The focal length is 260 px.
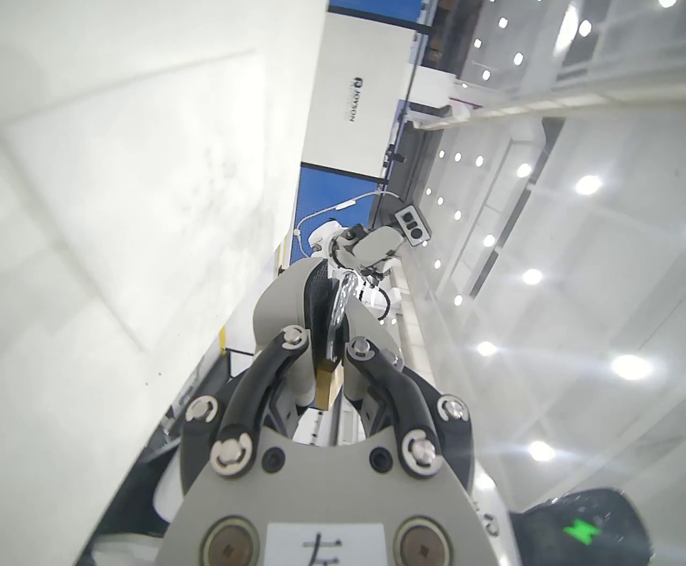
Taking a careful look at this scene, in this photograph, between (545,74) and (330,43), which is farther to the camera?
(545,74)

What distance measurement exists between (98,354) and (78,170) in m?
0.128

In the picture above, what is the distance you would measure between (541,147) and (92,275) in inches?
405.36

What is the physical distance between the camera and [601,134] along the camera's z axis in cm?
543.9

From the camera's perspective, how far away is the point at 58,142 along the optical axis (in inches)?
4.57

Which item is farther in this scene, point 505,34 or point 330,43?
point 505,34

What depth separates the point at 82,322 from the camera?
160 mm

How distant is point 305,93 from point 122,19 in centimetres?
50.3

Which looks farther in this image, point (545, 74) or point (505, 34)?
point (505, 34)

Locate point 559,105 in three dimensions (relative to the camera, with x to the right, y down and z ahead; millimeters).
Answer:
(5430, -4271, 5657)

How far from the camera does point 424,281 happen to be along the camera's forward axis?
34.305 feet

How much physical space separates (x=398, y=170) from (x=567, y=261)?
7.059 meters

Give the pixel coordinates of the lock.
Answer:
(328,387)

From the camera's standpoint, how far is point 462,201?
9635 mm

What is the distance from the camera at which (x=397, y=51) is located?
2.222m

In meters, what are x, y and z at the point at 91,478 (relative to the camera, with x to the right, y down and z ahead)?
(-0.207, 0.167, 0.197)

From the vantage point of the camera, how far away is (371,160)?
9.165ft

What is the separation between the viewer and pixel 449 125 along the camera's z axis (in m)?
10.248
